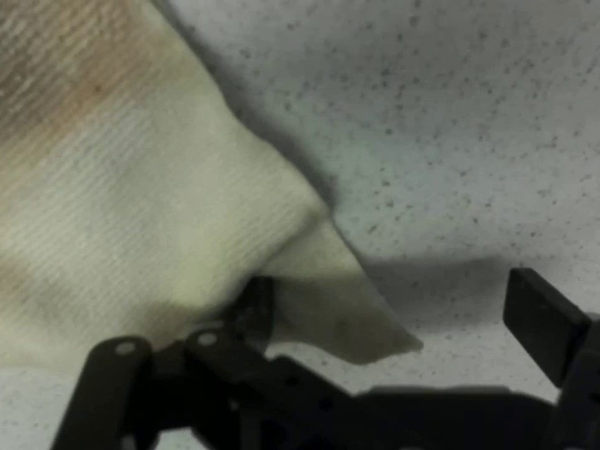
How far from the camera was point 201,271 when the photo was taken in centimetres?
13.5

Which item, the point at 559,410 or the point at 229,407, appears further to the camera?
the point at 229,407

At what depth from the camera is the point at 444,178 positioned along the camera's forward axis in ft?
0.484

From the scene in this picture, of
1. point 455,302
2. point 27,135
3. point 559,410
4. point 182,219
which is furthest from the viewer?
point 455,302

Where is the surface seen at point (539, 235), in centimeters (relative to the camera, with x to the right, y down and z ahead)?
(8.9, 0.4, 17.1)

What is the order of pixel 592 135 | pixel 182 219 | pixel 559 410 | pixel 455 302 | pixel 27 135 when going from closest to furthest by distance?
pixel 559 410 < pixel 27 135 < pixel 182 219 < pixel 592 135 < pixel 455 302

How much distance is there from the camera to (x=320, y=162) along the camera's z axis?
0.135 meters

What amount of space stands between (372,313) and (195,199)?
7.8 centimetres

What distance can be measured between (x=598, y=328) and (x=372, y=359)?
0.261ft

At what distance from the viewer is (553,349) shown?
133mm

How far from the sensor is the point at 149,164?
0.119m

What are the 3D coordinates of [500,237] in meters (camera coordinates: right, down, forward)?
(0.073, 0.005, 0.168)

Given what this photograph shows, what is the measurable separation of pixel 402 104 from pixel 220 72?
0.168 ft

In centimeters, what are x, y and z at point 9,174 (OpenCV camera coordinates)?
(-7.2, -1.2, 11.2)

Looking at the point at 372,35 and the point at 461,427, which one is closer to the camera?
the point at 461,427

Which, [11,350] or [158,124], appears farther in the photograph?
[11,350]

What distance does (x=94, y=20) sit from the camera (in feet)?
0.331

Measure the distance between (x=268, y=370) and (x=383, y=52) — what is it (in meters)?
0.085

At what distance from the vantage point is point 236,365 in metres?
0.101

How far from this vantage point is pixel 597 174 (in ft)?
0.522

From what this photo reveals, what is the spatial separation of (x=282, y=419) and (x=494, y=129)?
0.106 m

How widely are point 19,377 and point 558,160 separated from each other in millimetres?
198

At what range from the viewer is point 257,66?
0.381ft
